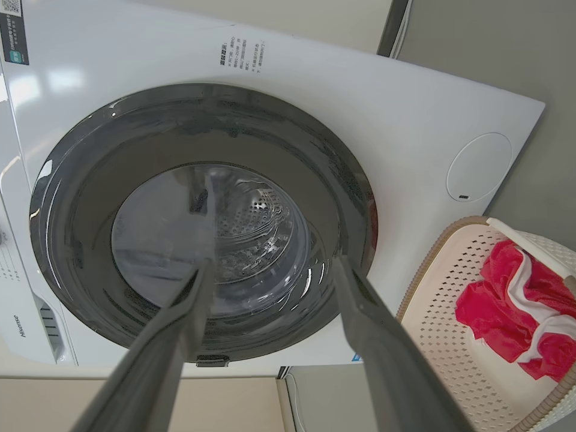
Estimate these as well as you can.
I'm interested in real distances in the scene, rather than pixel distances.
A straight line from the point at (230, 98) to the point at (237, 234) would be 24 cm long.
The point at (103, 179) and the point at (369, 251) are 42 cm apart.
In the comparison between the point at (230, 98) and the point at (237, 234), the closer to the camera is the point at (230, 98).
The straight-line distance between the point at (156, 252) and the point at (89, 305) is 14 cm.
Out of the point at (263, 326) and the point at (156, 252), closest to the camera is the point at (156, 252).
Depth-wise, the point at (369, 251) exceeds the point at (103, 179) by 14 cm.
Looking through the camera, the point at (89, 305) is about 46 cm away.
